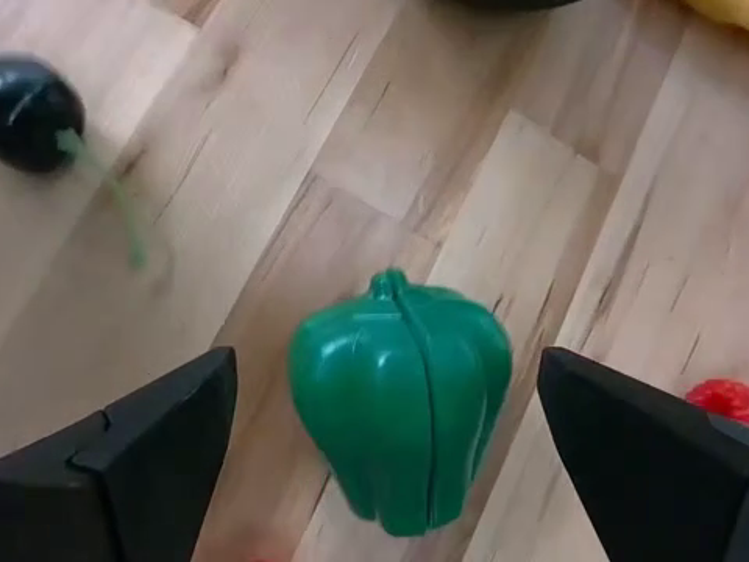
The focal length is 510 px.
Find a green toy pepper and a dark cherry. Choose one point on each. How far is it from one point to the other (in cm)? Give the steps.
Green toy pepper: pixel (400, 397), depth ≈ 9.7 cm
Dark cherry: pixel (19, 110), depth ≈ 10.8 cm
Difference across the image ≈ 10.0 cm
Depth difference = 10.8 - 9.7 = 1.1 cm
Distance = sqrt(difference across the image^2 + depth difference^2) = sqrt(10.0^2 + 1.1^2) = 10.1 cm
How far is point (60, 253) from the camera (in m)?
0.125
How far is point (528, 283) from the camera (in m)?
0.151
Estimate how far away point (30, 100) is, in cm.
10.8
